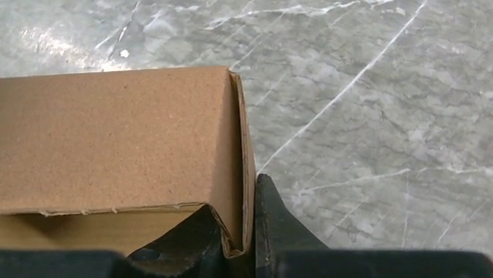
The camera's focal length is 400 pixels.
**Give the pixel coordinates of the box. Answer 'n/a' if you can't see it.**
(85,137)

